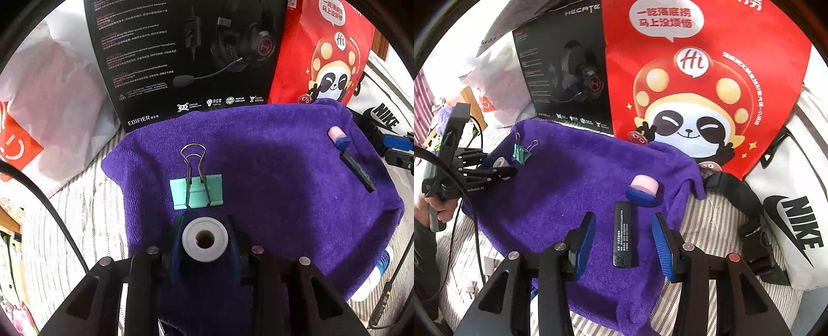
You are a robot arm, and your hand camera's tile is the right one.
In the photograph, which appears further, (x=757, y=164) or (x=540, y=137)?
(x=540, y=137)

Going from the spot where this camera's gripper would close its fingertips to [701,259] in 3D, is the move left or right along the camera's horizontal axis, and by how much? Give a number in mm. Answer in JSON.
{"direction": "right", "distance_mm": 36}

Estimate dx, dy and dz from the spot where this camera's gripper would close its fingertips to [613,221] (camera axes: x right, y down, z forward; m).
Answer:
(-0.014, 0.019, 0.057)

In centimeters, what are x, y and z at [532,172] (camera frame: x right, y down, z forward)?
(-15.2, -0.5, 23.3)

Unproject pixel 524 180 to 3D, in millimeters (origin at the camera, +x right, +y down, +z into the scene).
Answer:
(-165, 8, 225)

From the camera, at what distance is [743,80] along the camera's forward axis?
0.104 m

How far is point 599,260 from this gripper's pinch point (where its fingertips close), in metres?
0.072

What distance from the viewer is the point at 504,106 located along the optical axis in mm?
260

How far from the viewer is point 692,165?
7.10 inches

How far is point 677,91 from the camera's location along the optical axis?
15.1 cm

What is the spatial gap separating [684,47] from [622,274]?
0.246 m

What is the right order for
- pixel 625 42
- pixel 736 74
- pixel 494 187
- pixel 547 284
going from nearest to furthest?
pixel 547 284
pixel 736 74
pixel 625 42
pixel 494 187

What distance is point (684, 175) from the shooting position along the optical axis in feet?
0.591

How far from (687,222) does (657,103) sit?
0.153 m

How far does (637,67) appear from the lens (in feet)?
0.492

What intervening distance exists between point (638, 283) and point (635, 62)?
0.242 m

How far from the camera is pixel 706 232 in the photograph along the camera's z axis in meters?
0.177

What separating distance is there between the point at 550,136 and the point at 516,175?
0.308 feet

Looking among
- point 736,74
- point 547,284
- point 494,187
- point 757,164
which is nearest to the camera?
point 547,284

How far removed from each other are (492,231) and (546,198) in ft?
0.370

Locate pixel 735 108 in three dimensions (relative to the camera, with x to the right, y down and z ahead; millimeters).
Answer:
(122, -73, 131)

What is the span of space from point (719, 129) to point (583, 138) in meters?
0.193

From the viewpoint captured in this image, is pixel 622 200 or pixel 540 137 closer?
pixel 622 200

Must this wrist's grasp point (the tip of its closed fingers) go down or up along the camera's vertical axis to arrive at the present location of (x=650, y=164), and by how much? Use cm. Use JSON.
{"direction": "up", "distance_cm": 5.1}

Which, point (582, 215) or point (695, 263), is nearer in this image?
point (695, 263)

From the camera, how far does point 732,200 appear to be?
0.626 ft

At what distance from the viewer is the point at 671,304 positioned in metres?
0.129
